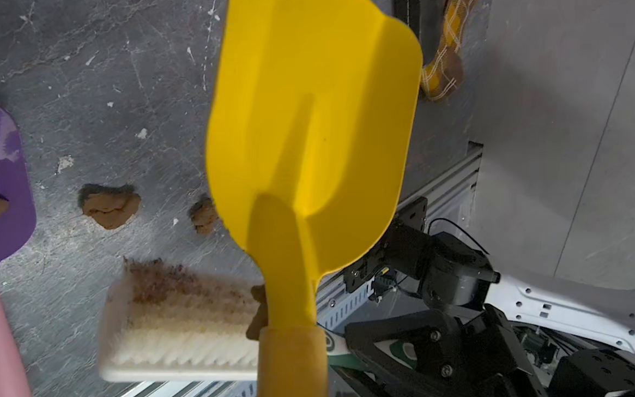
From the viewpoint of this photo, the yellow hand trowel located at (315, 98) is 11.8 centimetres away.
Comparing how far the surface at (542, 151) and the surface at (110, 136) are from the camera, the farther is the surface at (542, 151).
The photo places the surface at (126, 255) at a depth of 26.5 centimetres.
